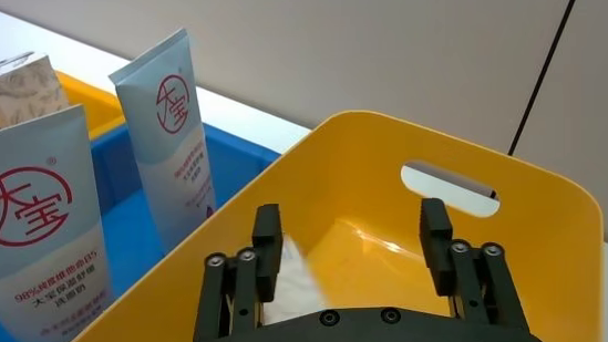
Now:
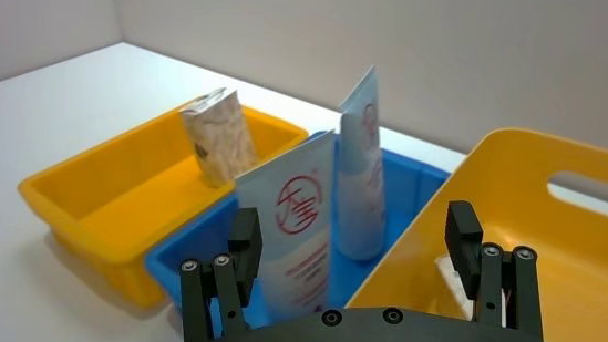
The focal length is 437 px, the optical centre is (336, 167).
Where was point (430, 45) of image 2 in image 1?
[293, 18]
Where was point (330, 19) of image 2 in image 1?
out of view
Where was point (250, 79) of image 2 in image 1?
[108, 49]
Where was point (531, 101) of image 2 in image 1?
[397, 87]
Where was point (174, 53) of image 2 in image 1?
[20, 13]
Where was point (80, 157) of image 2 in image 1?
out of view
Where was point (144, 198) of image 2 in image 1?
out of view
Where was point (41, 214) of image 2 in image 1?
out of view
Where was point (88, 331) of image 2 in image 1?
out of view
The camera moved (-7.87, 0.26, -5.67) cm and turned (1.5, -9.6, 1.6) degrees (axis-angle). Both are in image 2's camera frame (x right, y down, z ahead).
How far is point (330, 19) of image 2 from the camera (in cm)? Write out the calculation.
Same point in image 1: out of view, so can't triangulate
Estimated depth ~ 54.9 cm
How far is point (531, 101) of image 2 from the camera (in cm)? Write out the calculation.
Same point in image 1: (397, 87)
Lens distortion: small
Corrected for the turn = (397, 87) rotated by (-1.5, 9.6, -1.6) degrees = (471, 93)
Disparity in x = 471 - 531 = -60 px
Pixels from centre = 471 - 336 = 135 px
Depth = (focal length * move right - pixels from centre * move ahead) / disparity = (437 * (-7.87) - 135 * (-5.67)) / (-60) = (-3439.19 - (-765.45)) / (-60) = -2673.74 / (-60) = 44.6 cm
